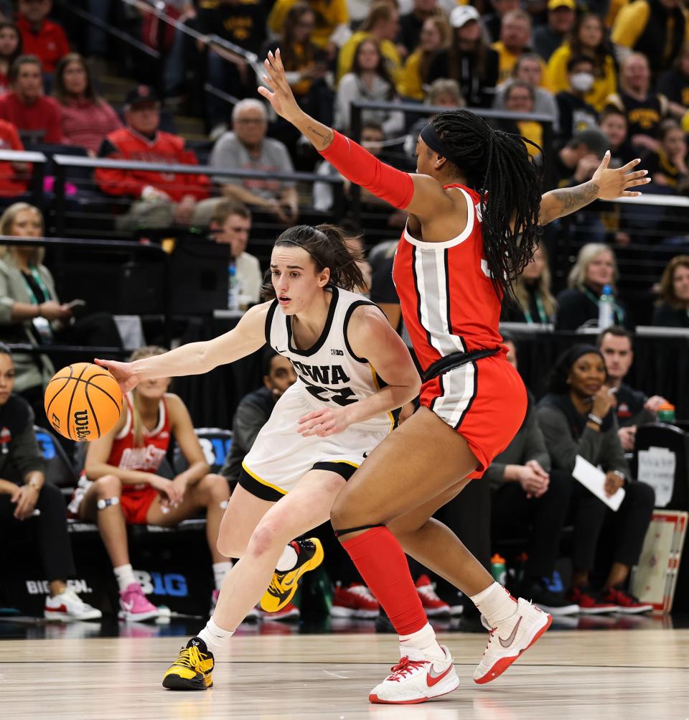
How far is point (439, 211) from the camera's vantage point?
7.62 m

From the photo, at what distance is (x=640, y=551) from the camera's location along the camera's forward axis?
14641 millimetres

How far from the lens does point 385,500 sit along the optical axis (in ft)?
25.0

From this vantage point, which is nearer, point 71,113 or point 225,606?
point 225,606

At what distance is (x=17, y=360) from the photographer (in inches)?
552

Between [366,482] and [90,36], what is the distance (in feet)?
54.3

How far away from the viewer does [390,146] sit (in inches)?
808

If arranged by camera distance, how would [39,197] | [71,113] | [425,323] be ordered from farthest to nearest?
[71,113] → [39,197] → [425,323]

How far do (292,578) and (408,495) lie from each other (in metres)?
1.77

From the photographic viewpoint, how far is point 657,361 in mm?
17156

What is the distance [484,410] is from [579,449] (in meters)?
6.95

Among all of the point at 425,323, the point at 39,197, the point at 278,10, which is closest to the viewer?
the point at 425,323

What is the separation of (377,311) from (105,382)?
0.96 m

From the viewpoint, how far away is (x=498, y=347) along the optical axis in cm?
797

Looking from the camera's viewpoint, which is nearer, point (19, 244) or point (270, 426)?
point (270, 426)

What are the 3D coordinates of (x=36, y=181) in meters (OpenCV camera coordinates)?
(-1.98, -1.15, 16.03)

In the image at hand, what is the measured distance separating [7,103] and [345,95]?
3.30 m

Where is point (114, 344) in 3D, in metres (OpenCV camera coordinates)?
(-1.32, -0.09, 14.31)

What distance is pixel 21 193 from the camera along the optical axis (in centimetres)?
1677

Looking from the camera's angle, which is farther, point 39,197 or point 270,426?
point 39,197

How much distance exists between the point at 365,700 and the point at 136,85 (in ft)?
54.1

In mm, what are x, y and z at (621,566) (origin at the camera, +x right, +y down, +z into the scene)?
(1613, 1205, 14562)

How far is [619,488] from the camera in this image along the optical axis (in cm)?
1452
